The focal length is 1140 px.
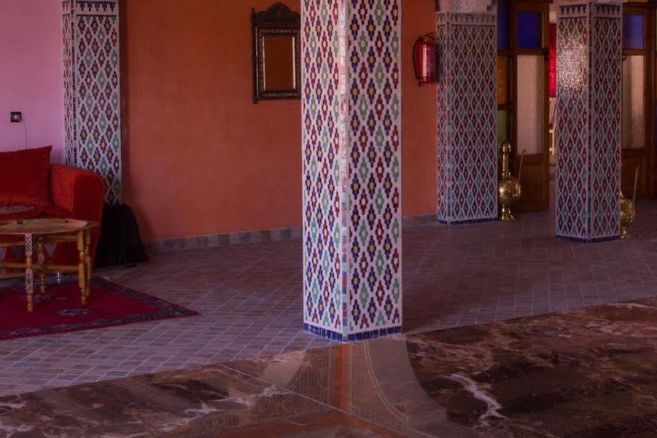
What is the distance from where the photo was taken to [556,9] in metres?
11.0

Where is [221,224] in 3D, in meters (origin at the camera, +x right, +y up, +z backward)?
(-1.01, -0.04, -10.86)

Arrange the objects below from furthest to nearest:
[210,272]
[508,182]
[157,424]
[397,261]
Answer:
[508,182], [210,272], [397,261], [157,424]

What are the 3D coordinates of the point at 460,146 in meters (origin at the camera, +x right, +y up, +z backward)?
(1.39, 0.76, -11.99)

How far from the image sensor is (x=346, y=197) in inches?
266

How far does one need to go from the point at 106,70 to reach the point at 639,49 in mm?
6852

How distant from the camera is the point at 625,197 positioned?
12.4 m

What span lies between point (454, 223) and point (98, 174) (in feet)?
13.8

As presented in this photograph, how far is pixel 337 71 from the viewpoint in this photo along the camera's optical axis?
6701mm

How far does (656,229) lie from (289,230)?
369 cm

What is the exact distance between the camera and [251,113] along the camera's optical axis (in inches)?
430

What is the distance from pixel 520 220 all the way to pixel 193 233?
3709 millimetres

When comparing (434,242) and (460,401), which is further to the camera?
(434,242)

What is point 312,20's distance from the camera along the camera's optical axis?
696 centimetres

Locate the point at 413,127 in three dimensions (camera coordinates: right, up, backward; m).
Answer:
(0.89, 0.97, -11.94)

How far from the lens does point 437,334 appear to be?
96.6 inches

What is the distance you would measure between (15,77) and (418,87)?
425 cm

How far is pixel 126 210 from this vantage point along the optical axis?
9711 mm

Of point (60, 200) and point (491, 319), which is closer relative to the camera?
point (491, 319)

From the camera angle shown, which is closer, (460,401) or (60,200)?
(460,401)

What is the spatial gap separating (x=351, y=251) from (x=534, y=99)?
22.4 feet

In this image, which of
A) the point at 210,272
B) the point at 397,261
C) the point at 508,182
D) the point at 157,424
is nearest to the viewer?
the point at 157,424

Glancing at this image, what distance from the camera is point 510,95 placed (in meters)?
12.8
